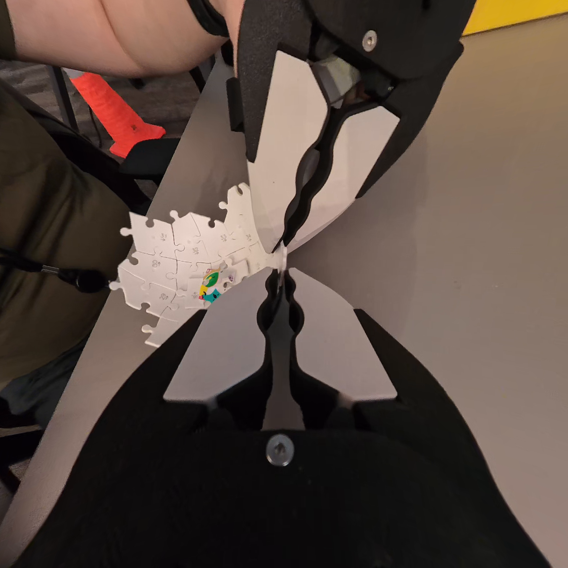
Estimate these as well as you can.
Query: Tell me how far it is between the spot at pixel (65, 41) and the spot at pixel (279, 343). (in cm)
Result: 37.6 centimetres
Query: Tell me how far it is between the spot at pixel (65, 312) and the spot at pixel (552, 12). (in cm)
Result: 58.8 centimetres
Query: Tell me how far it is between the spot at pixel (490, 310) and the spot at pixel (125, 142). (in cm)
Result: 195.3 centimetres
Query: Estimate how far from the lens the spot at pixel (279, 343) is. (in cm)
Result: 16.3 centimetres
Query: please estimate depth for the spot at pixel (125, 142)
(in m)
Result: 1.480 metres
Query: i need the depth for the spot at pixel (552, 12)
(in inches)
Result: 8.2 inches
